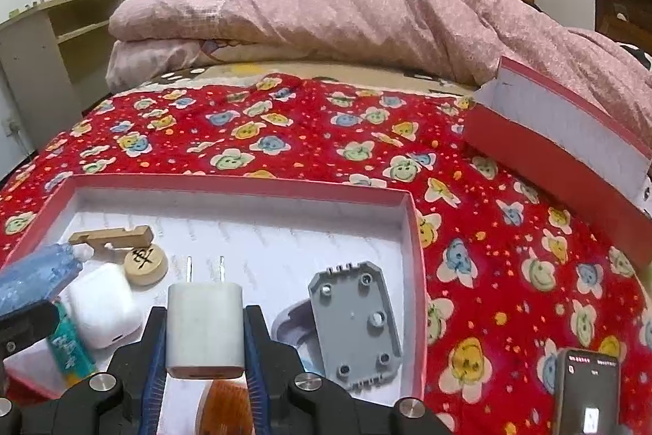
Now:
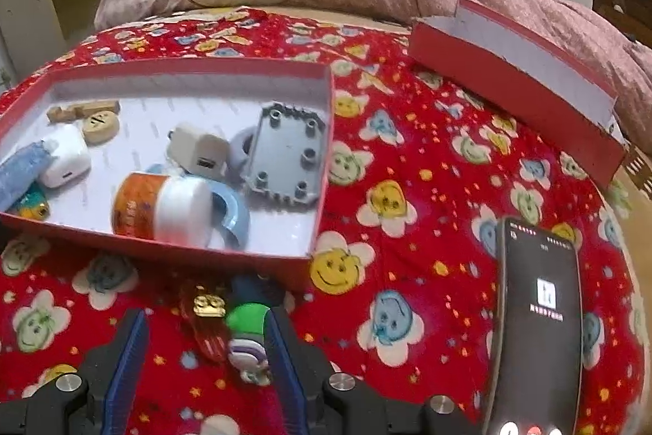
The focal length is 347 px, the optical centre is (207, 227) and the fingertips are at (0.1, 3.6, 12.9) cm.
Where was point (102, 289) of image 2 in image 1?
out of view
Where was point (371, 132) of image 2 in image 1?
[449, 271]
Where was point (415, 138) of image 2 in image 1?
[488, 268]
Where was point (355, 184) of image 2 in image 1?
[437, 343]
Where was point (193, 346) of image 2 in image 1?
out of view
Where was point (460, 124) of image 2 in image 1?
[524, 236]
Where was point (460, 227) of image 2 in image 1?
[529, 376]
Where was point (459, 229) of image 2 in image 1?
[528, 380]
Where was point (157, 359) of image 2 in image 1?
out of view
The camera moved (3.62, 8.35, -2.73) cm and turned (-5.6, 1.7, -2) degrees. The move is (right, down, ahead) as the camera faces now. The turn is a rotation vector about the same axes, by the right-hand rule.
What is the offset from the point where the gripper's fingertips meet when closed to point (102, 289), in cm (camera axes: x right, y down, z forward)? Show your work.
In image 1: out of view, so can't triangulate
Estimated depth ≈ 18.7 cm
Right of the camera ≈ -5.9 cm
Down from the camera ≈ 3.5 cm
From the fingertips = (right, down, depth) - fingertips = (-5.9, 3.5, 18.7) - (0.1, 3.6, 12.9) = (-6.0, -0.1, 5.8) cm
Between the fingers? no
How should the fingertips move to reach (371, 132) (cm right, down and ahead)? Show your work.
In image 1: (449, 271)
Lens distortion: too large to triangulate
Estimated depth ≈ 22.2 cm
Right of the camera ≈ 11.7 cm
Down from the camera ≈ -6.8 cm
From the fingertips = (right, down, depth) - fingertips = (11.7, -6.8, 22.2) - (0.1, 3.6, 12.9) = (11.6, -10.4, 9.3) cm
Between the fingers? no
